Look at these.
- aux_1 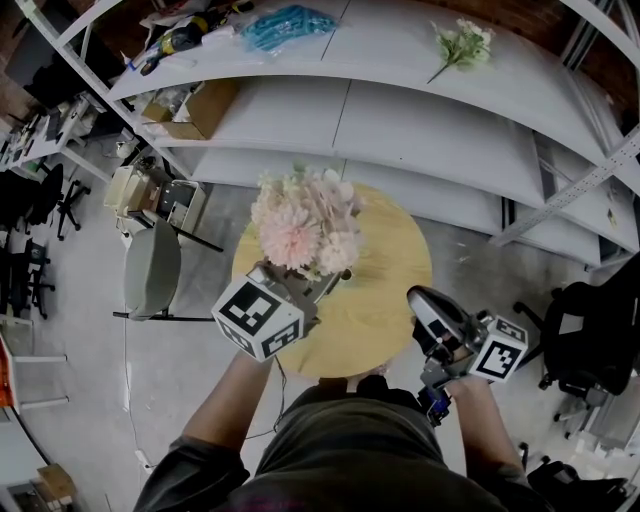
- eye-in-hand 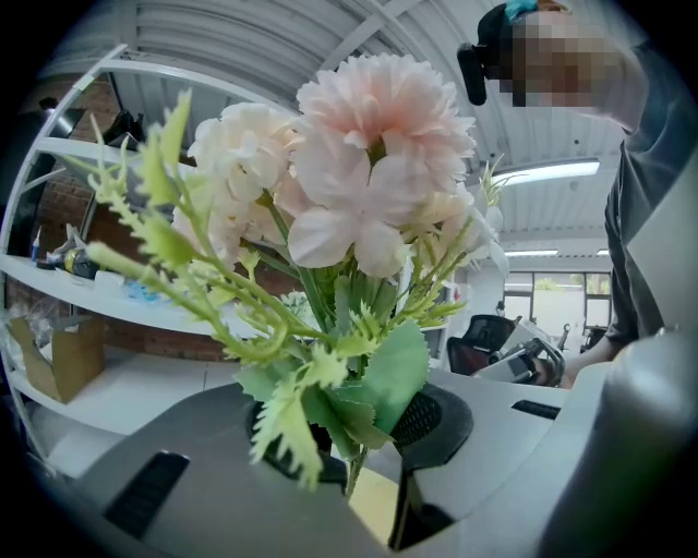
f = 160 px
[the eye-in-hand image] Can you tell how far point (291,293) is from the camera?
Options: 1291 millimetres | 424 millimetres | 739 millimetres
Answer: 739 millimetres
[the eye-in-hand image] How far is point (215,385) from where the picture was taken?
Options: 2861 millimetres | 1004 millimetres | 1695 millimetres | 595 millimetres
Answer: 595 millimetres
